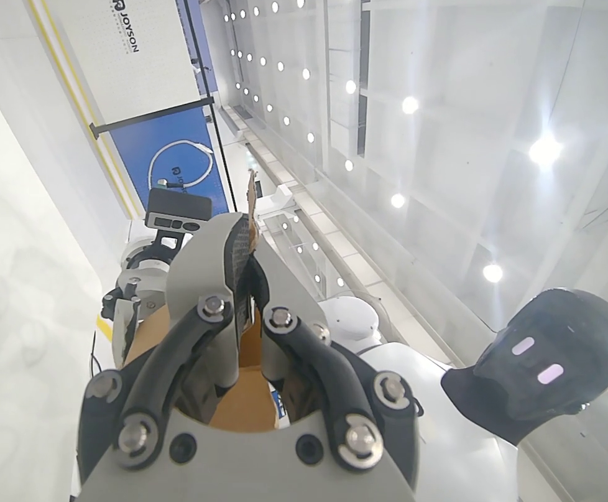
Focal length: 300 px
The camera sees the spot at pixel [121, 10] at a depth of 2.001 m.
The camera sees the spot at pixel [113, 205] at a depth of 2.534 m.
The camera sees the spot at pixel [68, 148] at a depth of 1.886 m.
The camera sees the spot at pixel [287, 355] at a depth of 0.084 m.
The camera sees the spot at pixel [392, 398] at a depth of 0.077 m.
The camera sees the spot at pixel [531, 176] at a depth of 3.593 m.
